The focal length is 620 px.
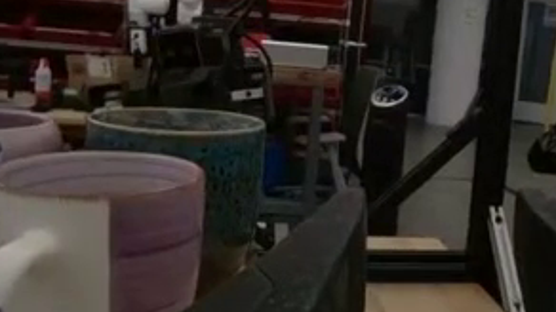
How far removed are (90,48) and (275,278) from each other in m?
3.037

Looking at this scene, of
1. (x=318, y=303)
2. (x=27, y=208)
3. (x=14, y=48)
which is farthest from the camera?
(x=14, y=48)

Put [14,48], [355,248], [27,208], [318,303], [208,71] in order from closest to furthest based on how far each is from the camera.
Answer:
[318,303]
[355,248]
[27,208]
[208,71]
[14,48]

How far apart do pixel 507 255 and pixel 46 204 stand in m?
0.599

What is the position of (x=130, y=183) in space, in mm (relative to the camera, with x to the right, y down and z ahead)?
(-65, 12, 299)

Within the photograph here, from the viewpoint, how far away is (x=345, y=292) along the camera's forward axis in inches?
3.28

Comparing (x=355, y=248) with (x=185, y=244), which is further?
(x=185, y=244)

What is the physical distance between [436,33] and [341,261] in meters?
4.742

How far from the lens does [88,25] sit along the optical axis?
3.162 m

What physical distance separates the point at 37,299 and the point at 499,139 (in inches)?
23.18

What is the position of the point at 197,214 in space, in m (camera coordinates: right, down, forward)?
(-0.033, 0.025, 0.279)

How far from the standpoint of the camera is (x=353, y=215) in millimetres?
93

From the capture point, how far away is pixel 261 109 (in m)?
0.653

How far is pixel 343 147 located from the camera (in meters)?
2.810

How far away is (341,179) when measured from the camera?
2.813m

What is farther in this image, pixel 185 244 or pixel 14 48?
pixel 14 48

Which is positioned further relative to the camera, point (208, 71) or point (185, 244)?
point (208, 71)

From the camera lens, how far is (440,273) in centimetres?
77.9

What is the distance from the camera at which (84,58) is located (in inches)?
107.56

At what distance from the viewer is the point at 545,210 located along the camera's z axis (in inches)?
3.54

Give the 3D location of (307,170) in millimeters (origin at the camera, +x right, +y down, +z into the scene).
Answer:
(136, 59, 2680)

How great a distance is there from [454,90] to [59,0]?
2.791m

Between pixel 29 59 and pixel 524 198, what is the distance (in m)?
3.089
